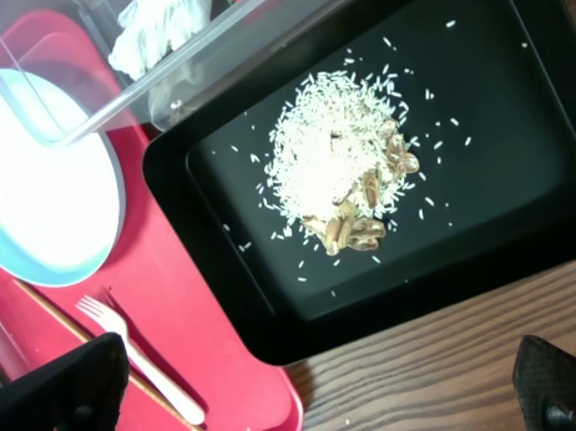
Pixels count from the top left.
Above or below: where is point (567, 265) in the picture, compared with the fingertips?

above

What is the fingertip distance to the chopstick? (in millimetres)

394

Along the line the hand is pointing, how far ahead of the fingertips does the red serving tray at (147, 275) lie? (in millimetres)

224

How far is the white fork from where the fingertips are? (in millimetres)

353

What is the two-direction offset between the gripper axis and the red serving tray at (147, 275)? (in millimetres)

153 left, 132 down

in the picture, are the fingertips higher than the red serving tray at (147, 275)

no

